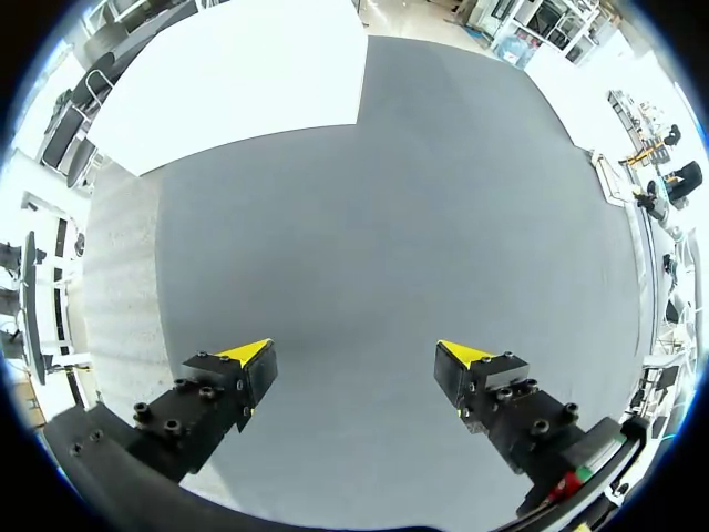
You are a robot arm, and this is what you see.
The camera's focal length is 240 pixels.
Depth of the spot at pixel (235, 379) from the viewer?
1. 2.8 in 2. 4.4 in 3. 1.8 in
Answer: 1.
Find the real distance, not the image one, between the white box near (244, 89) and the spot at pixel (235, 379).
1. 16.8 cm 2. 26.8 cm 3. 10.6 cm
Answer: 2.
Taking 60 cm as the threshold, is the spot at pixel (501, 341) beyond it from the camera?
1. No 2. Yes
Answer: 1.
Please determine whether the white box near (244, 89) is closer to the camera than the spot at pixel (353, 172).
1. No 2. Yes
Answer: 2.
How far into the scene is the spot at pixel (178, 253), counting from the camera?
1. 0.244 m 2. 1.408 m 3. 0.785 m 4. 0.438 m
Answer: 1.
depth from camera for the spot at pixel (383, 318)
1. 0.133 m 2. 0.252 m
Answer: 2.
